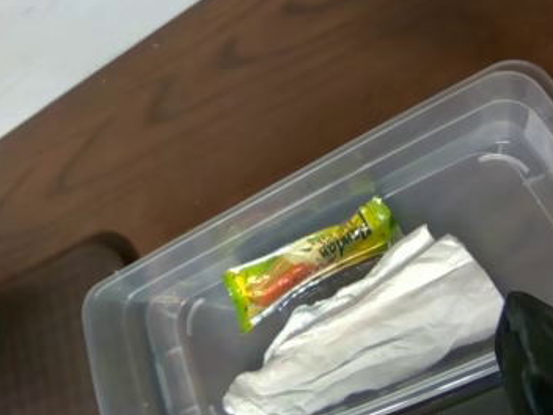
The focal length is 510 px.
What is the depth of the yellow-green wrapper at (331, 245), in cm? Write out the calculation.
True span ~ 13.1 cm
Edges: (234, 303), (390, 212)
Span in the image = sqrt((390 - 234)**2 + (303 - 212)**2) = 181 px
Depth = focal length * true span / span in the image = 510 * 13.1 / 181 = 36.9 cm
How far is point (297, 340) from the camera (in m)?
0.35
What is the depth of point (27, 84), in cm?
54.9
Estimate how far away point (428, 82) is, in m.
0.39
